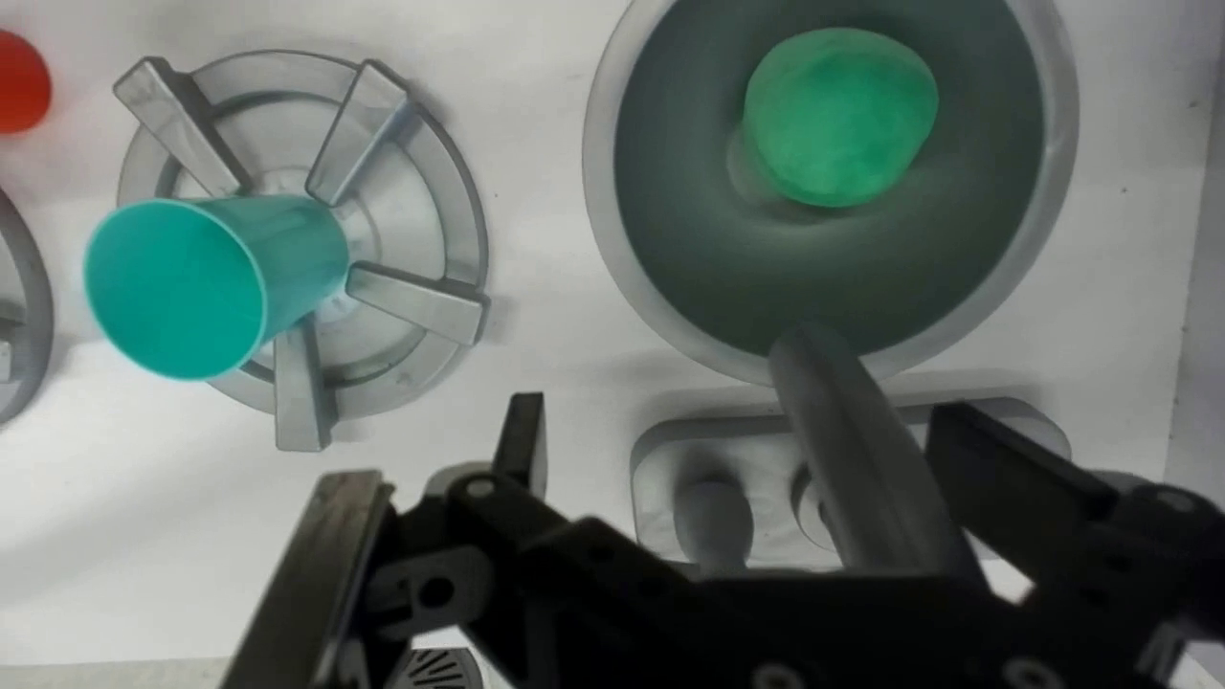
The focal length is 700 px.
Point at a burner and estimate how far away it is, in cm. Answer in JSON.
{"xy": [458, 202], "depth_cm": 25.5}
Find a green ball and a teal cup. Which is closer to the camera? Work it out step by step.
Green ball: pixel (841, 115), depth: about 27.0 cm
Teal cup: pixel (216, 282), depth: about 21.2 cm
Depths: 21.2 < 27.0
Closer to the camera: teal cup
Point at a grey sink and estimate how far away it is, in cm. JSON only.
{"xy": [1058, 124], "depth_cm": 25.1}
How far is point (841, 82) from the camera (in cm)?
26.8
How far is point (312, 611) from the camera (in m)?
0.09
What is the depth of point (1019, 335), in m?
0.28
